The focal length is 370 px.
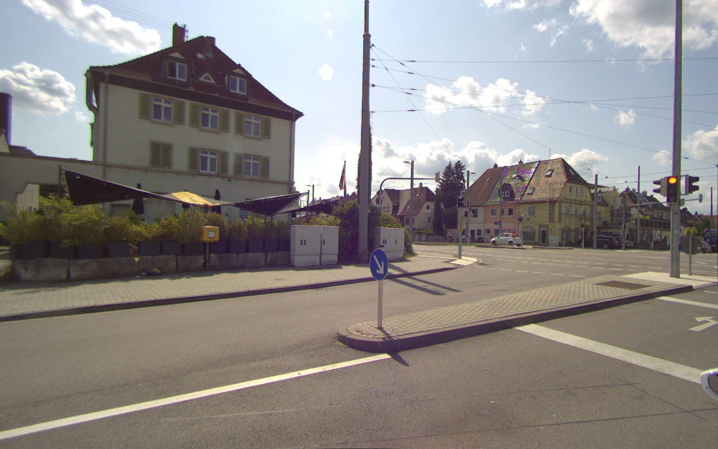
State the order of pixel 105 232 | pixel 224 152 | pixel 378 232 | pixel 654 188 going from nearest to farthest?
pixel 105 232 → pixel 654 188 → pixel 378 232 → pixel 224 152

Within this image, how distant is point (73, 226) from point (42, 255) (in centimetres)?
100

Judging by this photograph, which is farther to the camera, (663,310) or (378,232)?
(378,232)

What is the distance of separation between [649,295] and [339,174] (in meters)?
19.2

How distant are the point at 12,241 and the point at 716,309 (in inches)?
641

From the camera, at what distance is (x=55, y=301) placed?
7050 millimetres

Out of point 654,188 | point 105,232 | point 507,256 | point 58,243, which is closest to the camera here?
point 58,243

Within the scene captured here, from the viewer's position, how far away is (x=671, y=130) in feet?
39.3

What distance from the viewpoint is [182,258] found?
1162cm

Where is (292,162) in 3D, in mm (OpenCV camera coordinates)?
(-5644, -5093, 30070)

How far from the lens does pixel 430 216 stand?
68837mm

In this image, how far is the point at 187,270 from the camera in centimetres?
1143

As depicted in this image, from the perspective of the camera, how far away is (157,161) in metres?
24.8

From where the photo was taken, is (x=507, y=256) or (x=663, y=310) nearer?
(x=663, y=310)

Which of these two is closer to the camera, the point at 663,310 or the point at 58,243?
the point at 663,310

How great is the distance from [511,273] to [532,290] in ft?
14.7

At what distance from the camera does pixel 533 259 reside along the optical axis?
59.6 feet

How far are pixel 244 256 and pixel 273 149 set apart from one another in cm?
1786

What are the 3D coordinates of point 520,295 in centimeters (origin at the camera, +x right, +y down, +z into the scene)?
(312, 129, 723)

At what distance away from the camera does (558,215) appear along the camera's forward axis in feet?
170

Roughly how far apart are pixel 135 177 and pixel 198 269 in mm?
16487

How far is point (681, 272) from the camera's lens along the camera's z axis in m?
12.3

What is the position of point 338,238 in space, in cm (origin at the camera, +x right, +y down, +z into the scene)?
(-99, 45, 1576)
